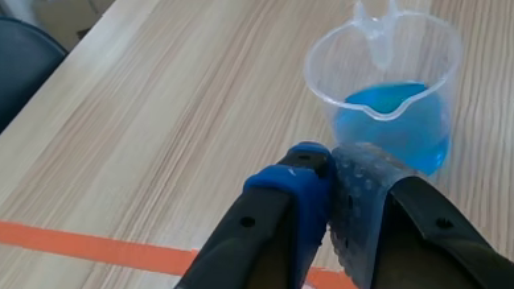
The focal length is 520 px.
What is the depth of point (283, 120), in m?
0.424
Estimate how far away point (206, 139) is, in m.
0.432
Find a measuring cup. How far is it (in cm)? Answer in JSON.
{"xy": [383, 71], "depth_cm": 36.7}
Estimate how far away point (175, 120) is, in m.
0.461
